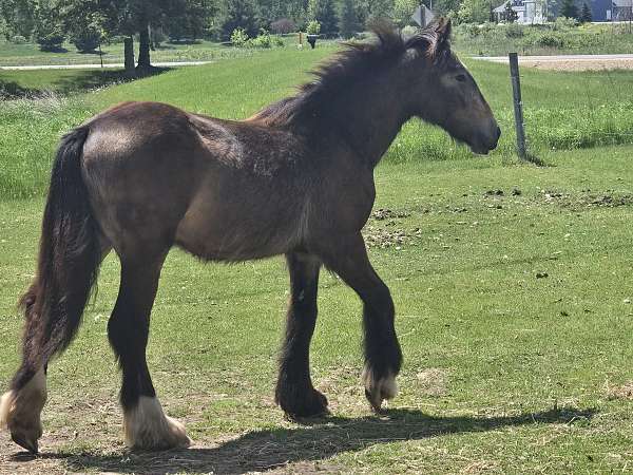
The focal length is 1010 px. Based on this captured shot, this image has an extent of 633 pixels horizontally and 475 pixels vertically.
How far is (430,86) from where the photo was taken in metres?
7.31

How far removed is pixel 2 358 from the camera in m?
8.12

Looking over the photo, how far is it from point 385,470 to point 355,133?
2577 millimetres

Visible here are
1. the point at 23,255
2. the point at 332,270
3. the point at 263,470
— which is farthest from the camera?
the point at 23,255

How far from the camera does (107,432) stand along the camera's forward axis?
248 inches

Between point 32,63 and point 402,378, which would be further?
point 32,63

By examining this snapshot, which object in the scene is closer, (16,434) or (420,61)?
(16,434)

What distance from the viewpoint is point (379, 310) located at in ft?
22.0

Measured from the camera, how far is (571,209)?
1390cm

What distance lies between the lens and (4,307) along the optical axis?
9914mm

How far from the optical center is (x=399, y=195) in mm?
15469

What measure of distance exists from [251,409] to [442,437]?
152 centimetres

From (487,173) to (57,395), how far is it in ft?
37.7

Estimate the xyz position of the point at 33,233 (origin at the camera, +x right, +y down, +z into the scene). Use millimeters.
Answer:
(-3823, -50, 13680)

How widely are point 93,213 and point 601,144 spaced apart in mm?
16226

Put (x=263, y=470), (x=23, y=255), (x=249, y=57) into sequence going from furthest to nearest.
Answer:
(x=249, y=57) > (x=23, y=255) > (x=263, y=470)

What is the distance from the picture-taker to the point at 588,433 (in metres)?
5.79

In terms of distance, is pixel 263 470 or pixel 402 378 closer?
pixel 263 470

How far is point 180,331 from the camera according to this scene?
8.84 metres

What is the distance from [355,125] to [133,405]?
249 cm

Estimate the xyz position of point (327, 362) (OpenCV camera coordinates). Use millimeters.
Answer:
(86, 971, 7871)

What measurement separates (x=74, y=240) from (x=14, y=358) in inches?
108

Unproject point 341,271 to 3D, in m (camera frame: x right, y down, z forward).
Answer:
(0.16, 0.22, 6.57)
